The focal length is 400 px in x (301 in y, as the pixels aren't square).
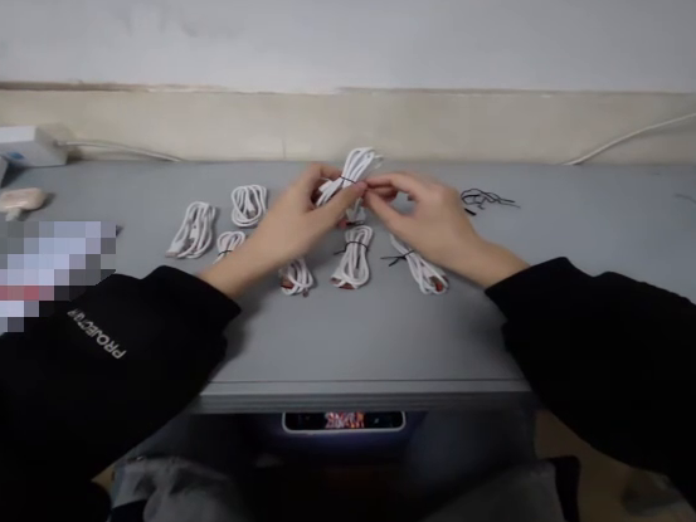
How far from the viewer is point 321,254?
0.383 metres

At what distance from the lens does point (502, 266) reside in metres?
0.295

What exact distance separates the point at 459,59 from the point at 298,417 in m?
0.611

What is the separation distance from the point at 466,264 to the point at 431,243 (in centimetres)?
3.2

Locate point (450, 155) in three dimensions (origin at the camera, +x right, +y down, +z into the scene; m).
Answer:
(0.145, -0.198, 0.541)

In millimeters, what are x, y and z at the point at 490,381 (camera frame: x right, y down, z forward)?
(96, 105, 294)

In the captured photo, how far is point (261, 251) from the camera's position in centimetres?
28.5

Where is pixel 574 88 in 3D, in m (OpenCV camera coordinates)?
(0.286, -0.287, 0.467)

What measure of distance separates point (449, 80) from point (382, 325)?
38.8cm

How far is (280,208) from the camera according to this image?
29.9 cm

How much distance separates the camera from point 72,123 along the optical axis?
48.5 cm

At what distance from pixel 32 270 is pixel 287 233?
24.7 cm

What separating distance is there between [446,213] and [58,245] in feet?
1.162

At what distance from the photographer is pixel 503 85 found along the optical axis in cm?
45.8

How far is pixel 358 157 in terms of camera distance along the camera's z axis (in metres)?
0.319

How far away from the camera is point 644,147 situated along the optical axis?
54.6cm

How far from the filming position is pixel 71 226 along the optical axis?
374 mm
